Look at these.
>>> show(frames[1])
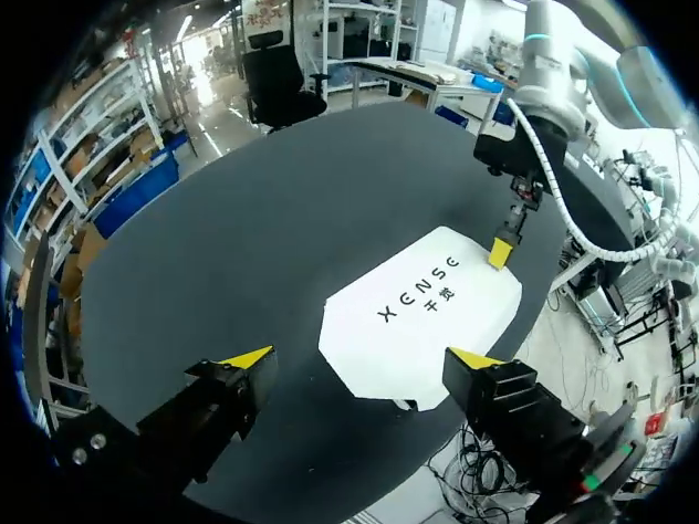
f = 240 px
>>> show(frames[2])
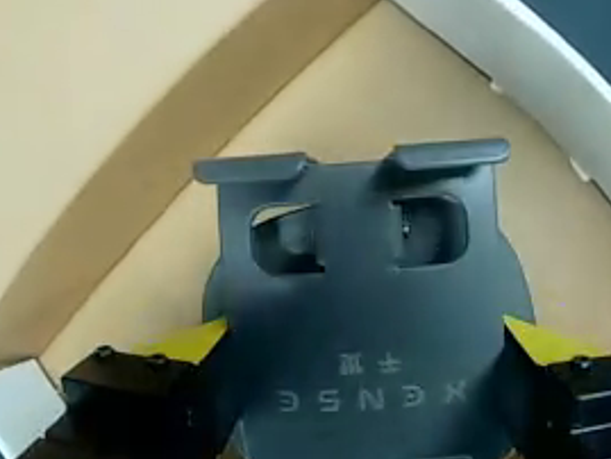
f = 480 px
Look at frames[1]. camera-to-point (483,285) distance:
244 mm
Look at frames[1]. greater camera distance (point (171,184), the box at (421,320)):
point (171,184)
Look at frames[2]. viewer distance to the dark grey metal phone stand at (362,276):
104 mm
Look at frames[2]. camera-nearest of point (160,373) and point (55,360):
point (160,373)
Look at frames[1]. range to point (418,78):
1009 mm
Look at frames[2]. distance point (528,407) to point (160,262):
120 mm
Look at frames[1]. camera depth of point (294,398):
228 mm
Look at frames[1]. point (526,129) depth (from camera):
164 mm
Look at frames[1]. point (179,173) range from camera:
1677 mm
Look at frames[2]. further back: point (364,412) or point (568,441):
point (364,412)
